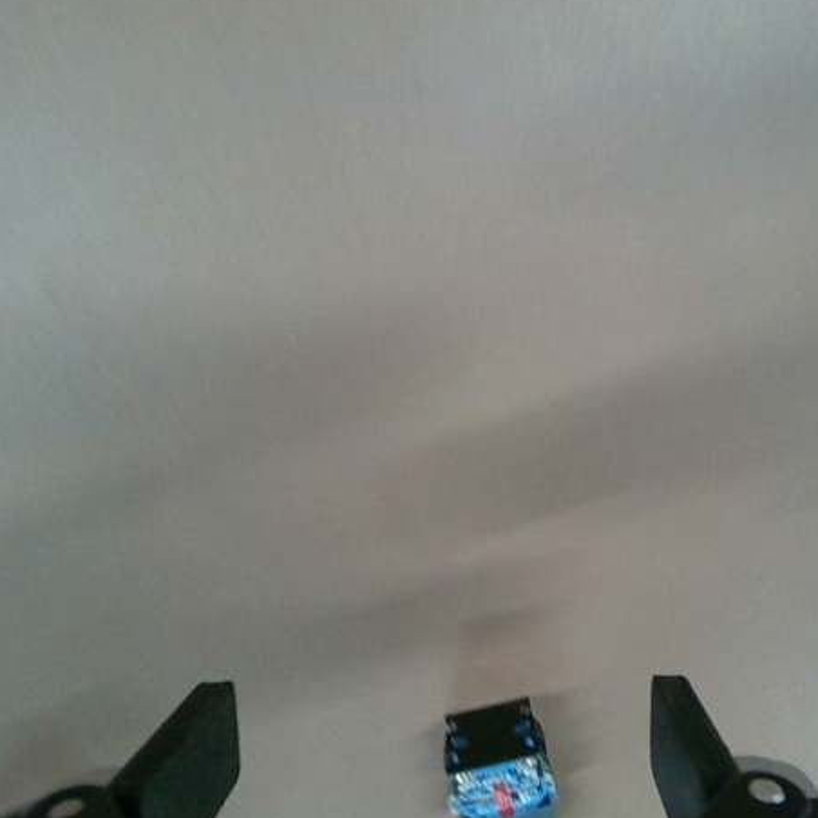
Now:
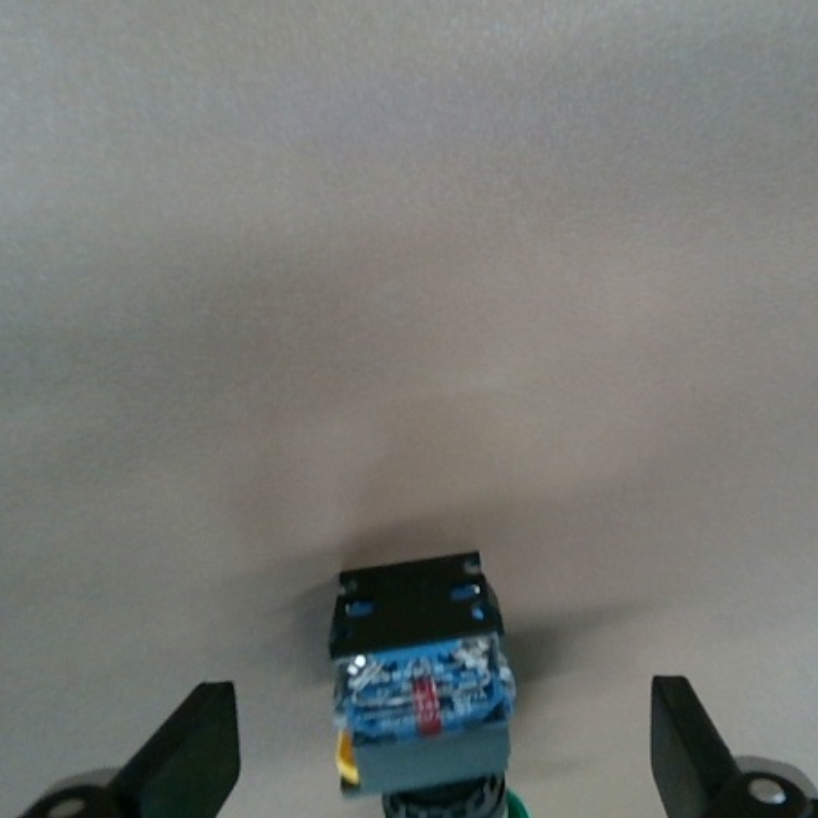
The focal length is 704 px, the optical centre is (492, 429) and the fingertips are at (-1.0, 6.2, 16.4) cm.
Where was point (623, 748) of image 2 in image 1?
[641, 813]
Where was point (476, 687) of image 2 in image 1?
[531, 786]
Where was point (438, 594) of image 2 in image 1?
[506, 729]
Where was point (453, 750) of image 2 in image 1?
out of view
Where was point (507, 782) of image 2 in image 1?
out of view
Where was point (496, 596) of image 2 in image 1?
[541, 728]
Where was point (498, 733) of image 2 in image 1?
[547, 812]
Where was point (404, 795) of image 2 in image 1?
out of view
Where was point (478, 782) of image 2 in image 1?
out of view
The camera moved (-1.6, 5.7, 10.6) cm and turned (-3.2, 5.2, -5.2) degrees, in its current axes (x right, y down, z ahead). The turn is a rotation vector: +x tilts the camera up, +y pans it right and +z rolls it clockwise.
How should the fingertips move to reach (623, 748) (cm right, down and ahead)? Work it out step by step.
Match in image 1: (641, 813)
Lens distortion: small
Without the rotation = (641, 813) rotated by (3.2, -5.2, 5.2) degrees = (540, 768)
Parallax in x = 540 - 623 = -83 px
Pixels from centre = 540 - 492 = 48 px
Depth = (focal length * move right - pixels from centre * move ahead) / parallax = (704 * (-1.6) - 48 * 10.6) / (-83) = (-1126.4 - 508.8) / (-83) = -1635.2 / (-83) = 19.7 cm
Right of the camera = (x - centre x) * depth / focal length = (623 - 492) * 19.7 / 704 = 3.7 cm
Down from the camera = (y - centre y) * depth / focal length = (748 - 429) * 19.7 / 704 = 8.9 cm
Offset = (right, down, depth) - fingertips = (3.7, 8.9, 19.7) - (-1.0, 6.2, 16.4) = (4.7, 2.7, 3.3) cm
If I closed now, would that point be between the fingertips? no
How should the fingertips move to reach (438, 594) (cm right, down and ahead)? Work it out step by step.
Match in image 1: (506, 729)
Lens distortion: small
Without the rotation = (506, 729) rotated by (3.2, -5.2, 5.2) degrees = (417, 682)
Parallax in y = 682 - 594 = 88 px
Pixels from centre = 682 - 429 = 253 px
Depth = (focal length * move down - pixels from centre * move ahead) / parallax = (704 * 5.7 - 253 * 10.6) / 88 = (4012.8 - 2681.8) / 88 = 1331 / 88 = 15.1 cm
Right of the camera = (x - centre x) * depth / focal length = (438 - 492) * 15.1 / 704 = -1.2 cm
Down from the camera = (y - centre y) * depth / focal length = (594 - 429) * 15.1 / 704 = 3.5 cm
Offset = (right, down, depth) - fingertips = (-1.2, 3.5, 15.1) - (-1.0, 6.2, 16.4) = (-0.2, -2.7, -1.3) cm
If I closed now, would that point be between the fingertips? no
